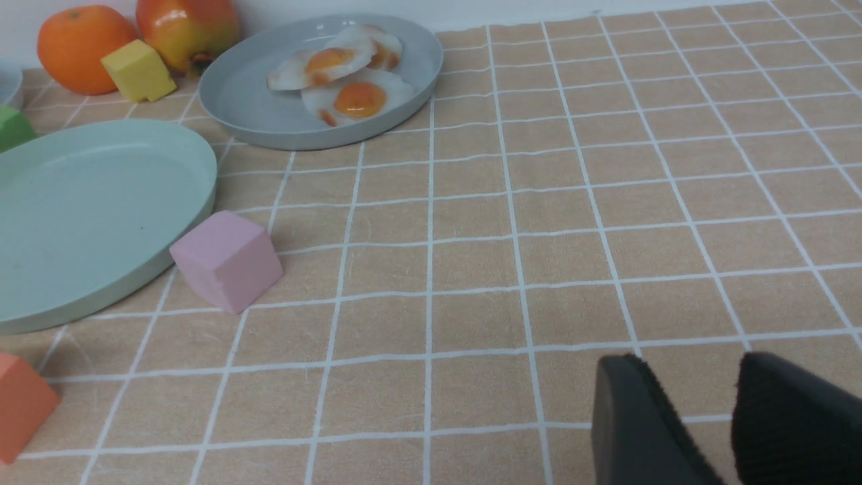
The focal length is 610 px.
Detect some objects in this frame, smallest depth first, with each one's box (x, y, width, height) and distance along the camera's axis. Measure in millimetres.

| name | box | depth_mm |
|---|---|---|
| orange block | [0, 354, 60, 111] | 269 |
| pink block | [170, 211, 114, 104] | 300 |
| light green plate | [0, 120, 217, 214] | 389 |
| green block | [0, 104, 37, 49] | 429 |
| fried egg | [301, 69, 115, 58] | 449 |
| fried egg | [266, 36, 111, 54] | 467 |
| yellow block | [101, 40, 76, 62] | 477 |
| red yellow apple | [136, 0, 104, 77] | 477 |
| orange fruit | [37, 5, 101, 91] | 482 |
| gray plate | [199, 14, 244, 136] | 483 |
| fried egg | [325, 25, 78, 46] | 498 |

